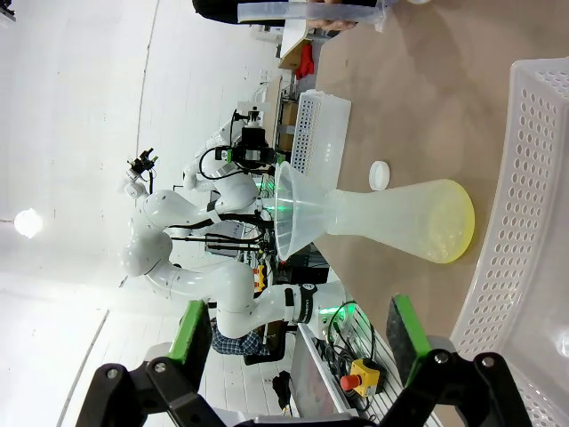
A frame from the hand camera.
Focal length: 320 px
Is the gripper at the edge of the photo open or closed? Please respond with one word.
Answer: Open
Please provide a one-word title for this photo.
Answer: Robotics
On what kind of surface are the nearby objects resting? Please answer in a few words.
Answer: A brown tabletop
which of the cap seen at (380,173) and the liquid seen at (458,222) does the camera see from farther away
Answer: The cap is further away.
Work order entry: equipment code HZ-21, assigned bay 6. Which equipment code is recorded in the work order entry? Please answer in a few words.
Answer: HZ-21
